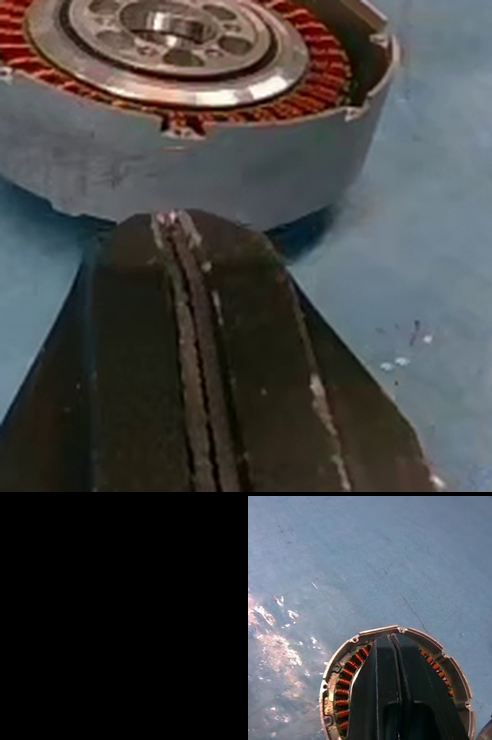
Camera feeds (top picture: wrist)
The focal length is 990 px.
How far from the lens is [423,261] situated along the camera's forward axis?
200mm

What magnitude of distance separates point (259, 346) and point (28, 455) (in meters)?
0.019

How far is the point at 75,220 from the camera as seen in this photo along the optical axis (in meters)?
0.191

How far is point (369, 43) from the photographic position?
0.207 m

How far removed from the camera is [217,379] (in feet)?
0.243

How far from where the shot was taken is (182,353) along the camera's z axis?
0.075 m

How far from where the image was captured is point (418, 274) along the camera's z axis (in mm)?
197

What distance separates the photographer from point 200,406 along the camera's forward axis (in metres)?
0.071

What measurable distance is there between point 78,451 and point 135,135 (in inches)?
3.98

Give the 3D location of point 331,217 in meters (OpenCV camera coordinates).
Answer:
(0.017, -0.006, 0.204)

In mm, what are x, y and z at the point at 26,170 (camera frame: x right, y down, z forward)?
(-40, -14, 177)

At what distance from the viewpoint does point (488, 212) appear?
0.218m

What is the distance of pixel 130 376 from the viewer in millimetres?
73

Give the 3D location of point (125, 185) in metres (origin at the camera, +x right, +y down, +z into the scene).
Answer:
(-0.021, -0.011, 0.171)

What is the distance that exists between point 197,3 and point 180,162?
1.94 inches
